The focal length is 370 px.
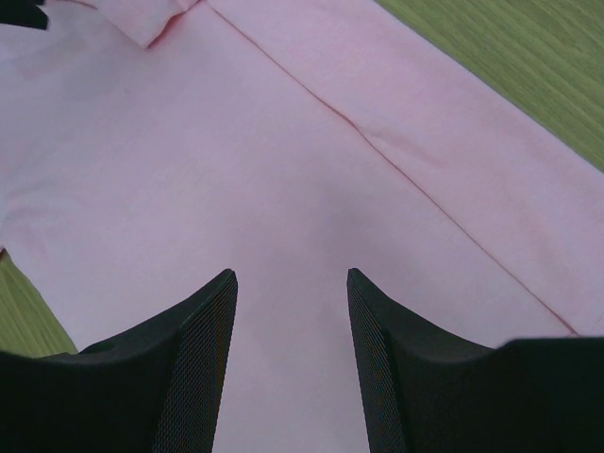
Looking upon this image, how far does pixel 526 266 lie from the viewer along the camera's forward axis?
235 mm

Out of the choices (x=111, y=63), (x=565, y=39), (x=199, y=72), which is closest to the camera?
(x=565, y=39)

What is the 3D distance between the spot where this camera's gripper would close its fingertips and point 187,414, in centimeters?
7.0

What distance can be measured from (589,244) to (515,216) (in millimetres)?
45

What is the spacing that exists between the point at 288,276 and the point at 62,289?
0.208 meters

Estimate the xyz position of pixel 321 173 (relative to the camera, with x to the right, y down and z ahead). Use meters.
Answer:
(0.013, -0.041, 0.272)

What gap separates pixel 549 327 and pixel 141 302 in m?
0.296

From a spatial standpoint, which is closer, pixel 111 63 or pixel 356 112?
pixel 356 112

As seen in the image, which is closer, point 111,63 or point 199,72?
point 199,72

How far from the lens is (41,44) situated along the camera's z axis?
1.143ft

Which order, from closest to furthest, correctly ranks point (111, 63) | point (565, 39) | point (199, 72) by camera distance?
point (565, 39) < point (199, 72) < point (111, 63)

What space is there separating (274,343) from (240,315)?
3.3 cm

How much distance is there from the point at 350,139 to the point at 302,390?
0.599 feet

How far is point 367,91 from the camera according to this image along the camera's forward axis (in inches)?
10.50

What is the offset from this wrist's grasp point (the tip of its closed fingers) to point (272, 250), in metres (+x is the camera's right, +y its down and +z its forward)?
(-0.018, -0.003, 0.129)

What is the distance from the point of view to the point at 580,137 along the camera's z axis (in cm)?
23.3

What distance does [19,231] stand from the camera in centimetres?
34.3

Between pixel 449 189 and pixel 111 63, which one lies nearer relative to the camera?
pixel 449 189

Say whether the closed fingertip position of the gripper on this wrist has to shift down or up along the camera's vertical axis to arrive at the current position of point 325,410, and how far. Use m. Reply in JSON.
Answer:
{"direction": "down", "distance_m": 0.107}

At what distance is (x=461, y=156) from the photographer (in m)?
0.249

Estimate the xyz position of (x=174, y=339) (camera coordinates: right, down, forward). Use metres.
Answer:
(-0.029, 0.024, 0.082)

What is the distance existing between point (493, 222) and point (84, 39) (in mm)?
378

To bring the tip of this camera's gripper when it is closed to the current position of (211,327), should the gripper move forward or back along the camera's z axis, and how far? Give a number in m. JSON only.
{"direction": "back", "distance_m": 0.040}

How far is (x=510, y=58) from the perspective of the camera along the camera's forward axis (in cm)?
24.8

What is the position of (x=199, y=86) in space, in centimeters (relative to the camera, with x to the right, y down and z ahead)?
(-8.5, -11.7, 30.4)

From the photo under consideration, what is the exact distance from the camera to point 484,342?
238 millimetres

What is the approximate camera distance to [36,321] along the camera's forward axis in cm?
33.0
